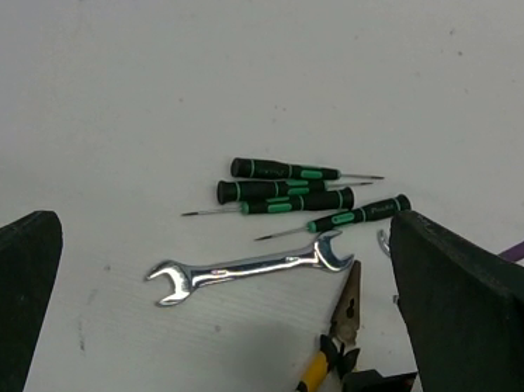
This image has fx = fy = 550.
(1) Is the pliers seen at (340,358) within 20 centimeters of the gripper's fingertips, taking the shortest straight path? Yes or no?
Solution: No
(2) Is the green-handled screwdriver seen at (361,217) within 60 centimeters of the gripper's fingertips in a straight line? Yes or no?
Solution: Yes
